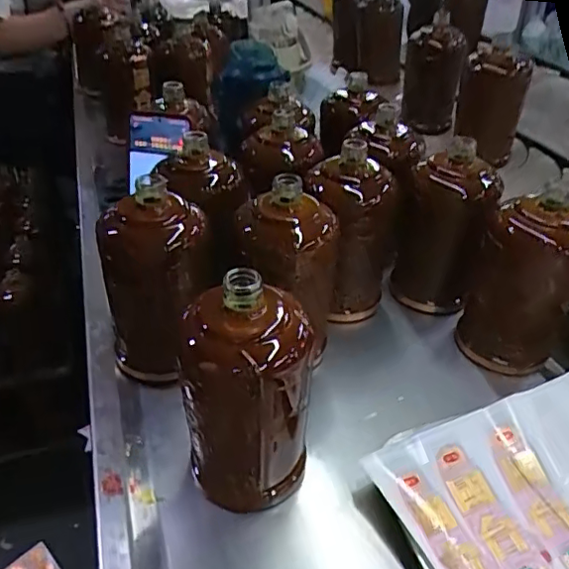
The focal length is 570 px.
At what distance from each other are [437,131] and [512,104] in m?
0.171

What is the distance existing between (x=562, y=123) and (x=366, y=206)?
2.265 feet

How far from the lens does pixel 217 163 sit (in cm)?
55.9

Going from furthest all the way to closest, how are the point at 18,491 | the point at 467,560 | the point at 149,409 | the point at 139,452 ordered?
the point at 18,491 > the point at 149,409 > the point at 139,452 > the point at 467,560

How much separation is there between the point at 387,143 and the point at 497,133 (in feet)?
0.959

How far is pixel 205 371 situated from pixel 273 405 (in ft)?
0.160

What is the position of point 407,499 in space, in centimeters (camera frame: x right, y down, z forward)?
(8.8, 15.3, 40.5)

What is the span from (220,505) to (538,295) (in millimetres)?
338

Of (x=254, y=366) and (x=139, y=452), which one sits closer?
(x=254, y=366)

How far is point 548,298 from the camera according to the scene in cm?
52.6

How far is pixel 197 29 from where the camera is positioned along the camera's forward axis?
1116mm

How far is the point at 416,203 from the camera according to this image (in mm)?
573

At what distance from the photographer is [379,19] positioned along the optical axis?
1178 mm

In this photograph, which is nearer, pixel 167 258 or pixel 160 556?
pixel 160 556

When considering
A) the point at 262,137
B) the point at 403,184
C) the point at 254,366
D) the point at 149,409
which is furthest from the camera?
the point at 262,137

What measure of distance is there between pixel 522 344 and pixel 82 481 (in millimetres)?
954

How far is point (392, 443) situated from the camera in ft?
1.480

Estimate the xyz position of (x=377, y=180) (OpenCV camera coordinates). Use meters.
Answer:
(0.089, -0.100, 0.545)

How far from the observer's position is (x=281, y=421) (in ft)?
1.236

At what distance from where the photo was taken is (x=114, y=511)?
1.384 feet

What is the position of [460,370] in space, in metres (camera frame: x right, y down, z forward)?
(0.180, 0.088, 0.581)

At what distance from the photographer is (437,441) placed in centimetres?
45.1

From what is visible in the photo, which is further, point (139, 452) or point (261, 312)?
point (139, 452)
